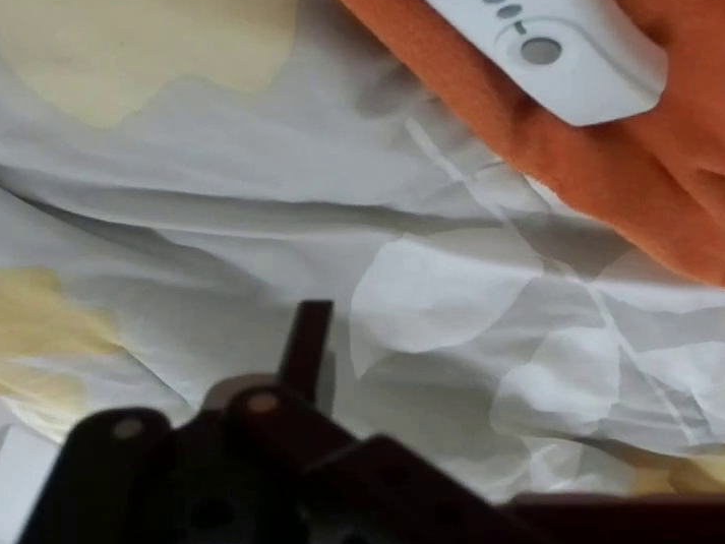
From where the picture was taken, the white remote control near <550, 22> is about 24.9 centimeters away.
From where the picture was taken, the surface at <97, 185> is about 37.6 centimeters away.
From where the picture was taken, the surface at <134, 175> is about 36.9 centimeters away.
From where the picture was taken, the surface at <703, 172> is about 33.3 centimeters away.
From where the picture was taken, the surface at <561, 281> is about 44.5 centimeters away.
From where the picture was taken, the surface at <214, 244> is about 41.4 centimeters away.
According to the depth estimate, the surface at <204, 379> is 43.0 centimeters from the camera.
